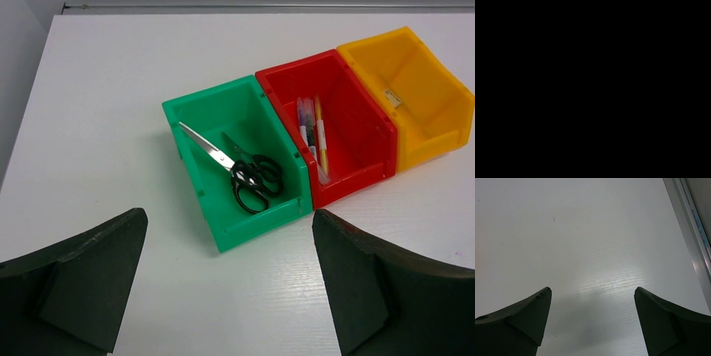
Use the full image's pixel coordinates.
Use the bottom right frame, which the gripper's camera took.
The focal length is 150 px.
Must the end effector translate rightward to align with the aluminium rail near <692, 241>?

Yes.

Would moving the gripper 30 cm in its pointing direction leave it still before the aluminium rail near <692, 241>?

No.

